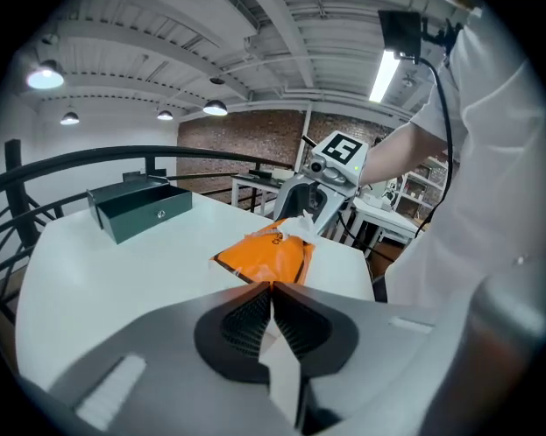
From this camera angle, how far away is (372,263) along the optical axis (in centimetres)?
153.4

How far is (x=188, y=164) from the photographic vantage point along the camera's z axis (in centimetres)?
455.2

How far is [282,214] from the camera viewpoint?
8.40 inches

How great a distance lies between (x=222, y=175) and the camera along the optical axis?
1.313 m

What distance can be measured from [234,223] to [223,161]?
4300mm

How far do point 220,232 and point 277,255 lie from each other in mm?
219

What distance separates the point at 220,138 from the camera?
379.9 centimetres

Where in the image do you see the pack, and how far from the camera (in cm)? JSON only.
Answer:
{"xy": [272, 256], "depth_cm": 12.0}

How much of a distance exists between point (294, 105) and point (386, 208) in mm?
3242

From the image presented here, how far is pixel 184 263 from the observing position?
0.192 meters

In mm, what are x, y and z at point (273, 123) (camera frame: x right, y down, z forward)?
(6, -2509, 3076)

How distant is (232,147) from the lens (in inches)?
145.89

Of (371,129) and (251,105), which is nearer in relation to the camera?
(371,129)

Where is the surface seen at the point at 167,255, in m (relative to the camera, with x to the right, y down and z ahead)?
(-0.188, 0.067, 0.195)

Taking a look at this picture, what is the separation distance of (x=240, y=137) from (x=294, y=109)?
5.597 ft

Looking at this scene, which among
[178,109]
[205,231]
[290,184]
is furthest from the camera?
[178,109]

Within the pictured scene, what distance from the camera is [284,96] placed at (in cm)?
250.4

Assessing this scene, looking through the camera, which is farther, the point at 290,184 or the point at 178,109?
the point at 178,109
